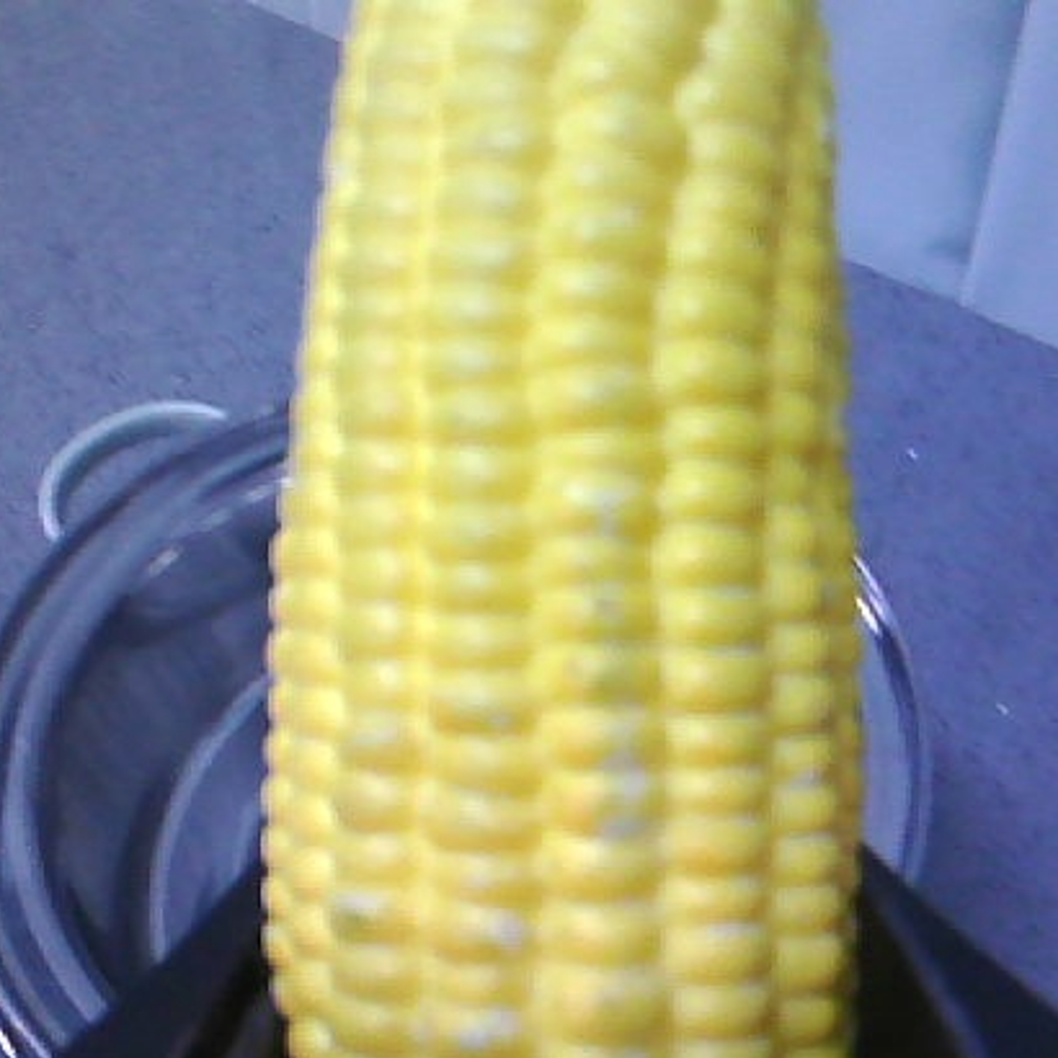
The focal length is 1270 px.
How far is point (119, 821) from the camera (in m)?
0.353
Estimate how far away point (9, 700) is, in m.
0.322
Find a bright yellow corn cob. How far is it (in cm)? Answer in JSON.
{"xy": [561, 785], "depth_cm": 8.0}
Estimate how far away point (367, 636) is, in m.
0.084
